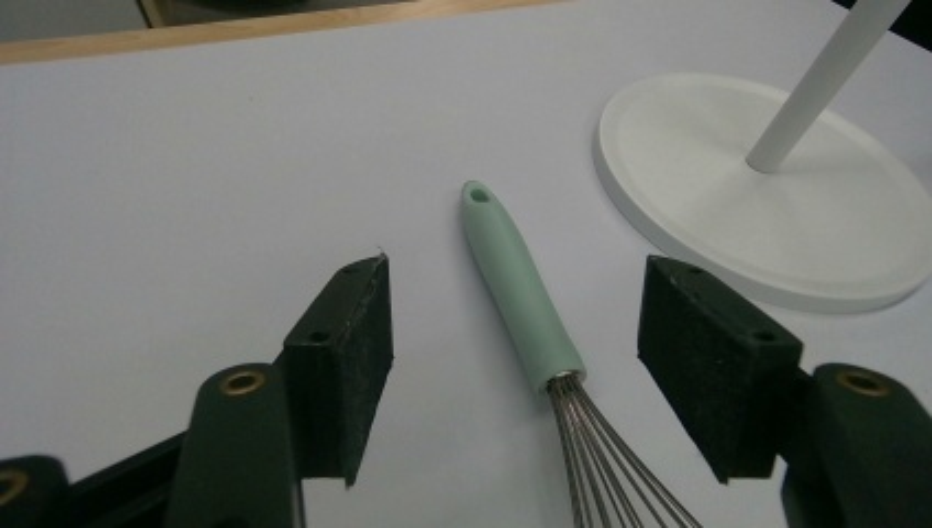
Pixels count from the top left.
**Quick check: the mint-green handle wider than 42 millimeters?**
No

